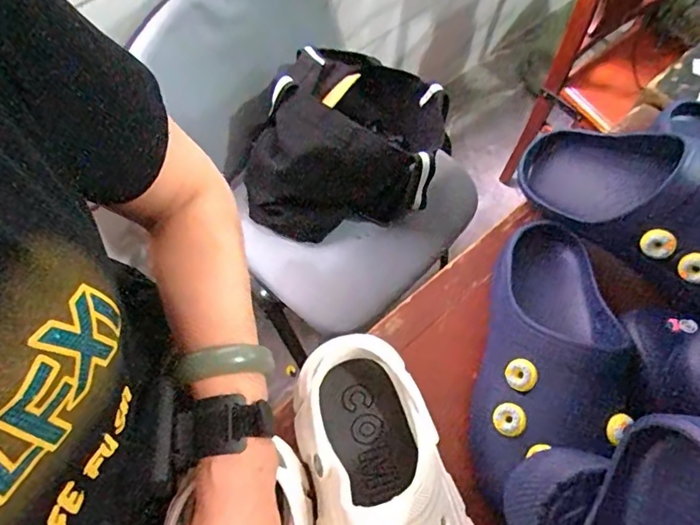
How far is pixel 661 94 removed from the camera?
629 mm

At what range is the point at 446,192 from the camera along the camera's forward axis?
1013mm

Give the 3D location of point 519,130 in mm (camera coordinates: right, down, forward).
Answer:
(592, -458, 1757)

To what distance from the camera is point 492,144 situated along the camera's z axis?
178.9 centimetres

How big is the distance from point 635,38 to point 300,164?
118.3cm

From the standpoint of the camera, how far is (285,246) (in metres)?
0.92

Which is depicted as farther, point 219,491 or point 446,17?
point 446,17

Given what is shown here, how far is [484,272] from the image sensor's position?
20.27 inches

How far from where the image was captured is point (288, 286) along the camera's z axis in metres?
0.90

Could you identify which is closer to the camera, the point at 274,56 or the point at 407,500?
the point at 407,500

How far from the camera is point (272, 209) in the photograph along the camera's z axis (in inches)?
34.44

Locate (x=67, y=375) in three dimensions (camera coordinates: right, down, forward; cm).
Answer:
(-12.4, 5.0, 22.1)

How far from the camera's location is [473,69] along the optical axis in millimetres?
1872

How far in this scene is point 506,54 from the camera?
2198 mm

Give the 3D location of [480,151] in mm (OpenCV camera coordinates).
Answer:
(467, -395, 1802)

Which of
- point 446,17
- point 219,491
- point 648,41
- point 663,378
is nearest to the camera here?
point 219,491

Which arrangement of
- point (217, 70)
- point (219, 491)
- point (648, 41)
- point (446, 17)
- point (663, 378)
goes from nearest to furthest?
point (219, 491), point (663, 378), point (217, 70), point (648, 41), point (446, 17)

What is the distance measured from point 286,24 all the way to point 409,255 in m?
0.47

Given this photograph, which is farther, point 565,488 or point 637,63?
point 637,63

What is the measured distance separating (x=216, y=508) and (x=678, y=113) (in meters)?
0.63

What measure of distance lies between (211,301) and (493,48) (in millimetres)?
2287

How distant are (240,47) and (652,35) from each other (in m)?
1.20

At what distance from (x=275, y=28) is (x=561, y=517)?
848mm
